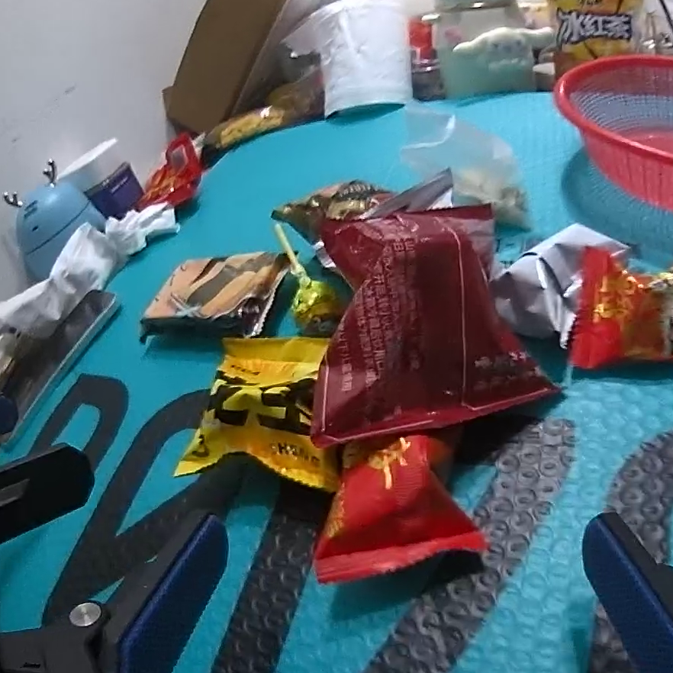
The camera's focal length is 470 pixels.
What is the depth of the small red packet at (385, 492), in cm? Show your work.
True size ≈ 4.0 cm
Edges: (374, 441), (402, 568)
Size in the image = √((402 - 374)² + (568 - 441)²) = 130 px
Distance from the camera = focal length · true size / size in the image = 470 · 4.0 / 130 = 14.5 cm
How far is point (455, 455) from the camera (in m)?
0.174
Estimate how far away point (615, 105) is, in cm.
28.8
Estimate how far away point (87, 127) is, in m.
0.382
